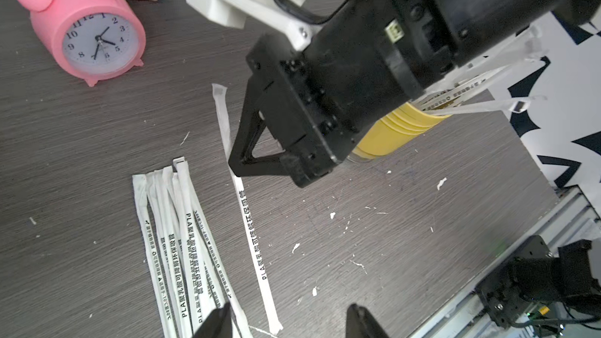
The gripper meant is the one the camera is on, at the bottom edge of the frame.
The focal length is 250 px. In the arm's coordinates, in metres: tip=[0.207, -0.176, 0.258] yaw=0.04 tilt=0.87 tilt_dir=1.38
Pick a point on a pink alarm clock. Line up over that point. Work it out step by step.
Pink alarm clock: at (93, 37)
Spot straight below the gripper: (232, 296)
Gap right in the picture ≈ -0.188 m
Gap up in the picture ≈ 0.267 m
Picture right, in the arm's axes = (cos(yaw), sin(yaw)) = (cos(0.04), sin(0.04)) = (0.999, 0.040)
Picture up, in the arm's axes = (-sin(yaw), cos(yaw)) = (-0.040, 0.999)
Move = gap right * picture right + gap up * picture up = -0.188 * (0.999, 0.040) + 0.267 * (-0.040, 0.999) = (-0.198, 0.259) m
New position = tip + move = (0.207, -0.176) + (-0.198, 0.259) = (0.009, 0.083) m
Distance to move = sqrt((-0.198)^2 + 0.259^2) = 0.326 m
Lined up before moving (within 0.02 m)? 0.326 >= 0.02, so no
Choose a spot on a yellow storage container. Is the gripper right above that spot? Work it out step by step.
Yellow storage container: at (393, 135)
Spot straight below the gripper: (232, 296)
Gap right in the picture ≈ 0.185 m
Gap up in the picture ≈ 0.183 m
Picture right, in the arm's axes = (cos(yaw), sin(yaw)) = (cos(0.04), sin(0.04)) = (0.999, 0.040)
Picture up, in the arm's axes = (-sin(yaw), cos(yaw)) = (-0.040, 0.999)
Move = gap right * picture right + gap up * picture up = 0.185 * (0.999, 0.040) + 0.183 * (-0.040, 0.999) = (0.177, 0.190) m
New position = tip + move = (0.207, -0.176) + (0.177, 0.190) = (0.384, 0.014) m
Distance to move = sqrt(0.177^2 + 0.190^2) = 0.260 m
Lined up (within 0.02 m)? 0.260 >= 0.02, so no
